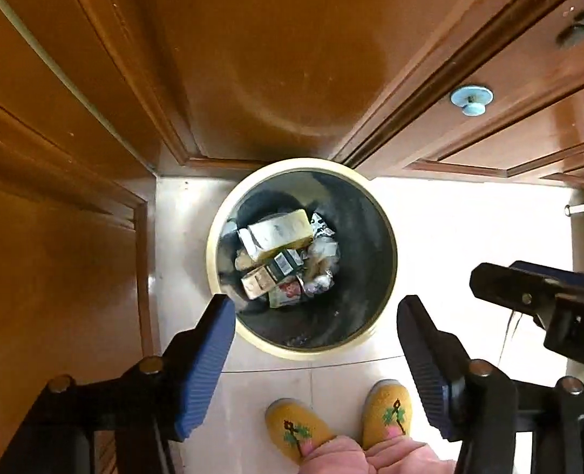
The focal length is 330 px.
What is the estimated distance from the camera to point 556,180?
0.655m

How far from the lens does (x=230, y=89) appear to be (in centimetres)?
29.1

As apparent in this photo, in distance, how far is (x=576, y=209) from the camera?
27.39 inches

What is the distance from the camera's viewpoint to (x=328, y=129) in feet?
1.256

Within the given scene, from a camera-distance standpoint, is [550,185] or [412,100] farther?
[550,185]

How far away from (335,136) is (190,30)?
24.6 cm

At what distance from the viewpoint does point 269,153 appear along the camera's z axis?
48.6cm

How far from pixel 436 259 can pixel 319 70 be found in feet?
1.695

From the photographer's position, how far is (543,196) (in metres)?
0.717

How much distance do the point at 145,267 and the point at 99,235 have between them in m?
0.178

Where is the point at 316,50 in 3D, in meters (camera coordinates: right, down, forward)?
(0.017, -0.140, 0.222)

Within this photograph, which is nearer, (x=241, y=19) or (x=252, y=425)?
(x=241, y=19)

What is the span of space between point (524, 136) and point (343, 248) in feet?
1.103

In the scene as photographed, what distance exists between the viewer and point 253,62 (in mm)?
242

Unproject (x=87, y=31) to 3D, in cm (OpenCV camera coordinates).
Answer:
(-15.1, -14.4, 17.2)

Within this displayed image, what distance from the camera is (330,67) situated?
24.4 centimetres

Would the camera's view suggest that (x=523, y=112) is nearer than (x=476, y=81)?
No

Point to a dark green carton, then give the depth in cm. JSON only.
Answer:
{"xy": [286, 265], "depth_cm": 51.8}
